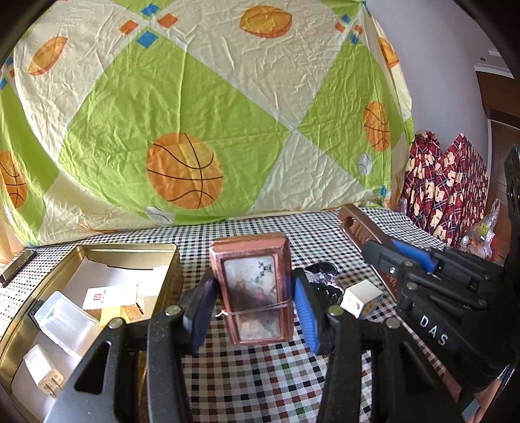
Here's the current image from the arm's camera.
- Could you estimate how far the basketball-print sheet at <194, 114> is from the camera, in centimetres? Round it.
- 33 centimetres
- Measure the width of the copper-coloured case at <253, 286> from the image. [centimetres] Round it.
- 4 centimetres
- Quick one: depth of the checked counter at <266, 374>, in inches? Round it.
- 5 inches
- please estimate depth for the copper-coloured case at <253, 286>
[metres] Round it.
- 0.10 metres
